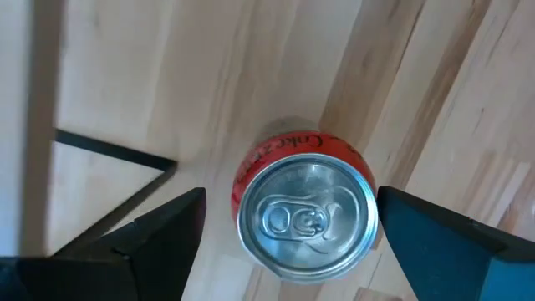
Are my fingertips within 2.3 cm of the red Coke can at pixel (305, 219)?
Yes

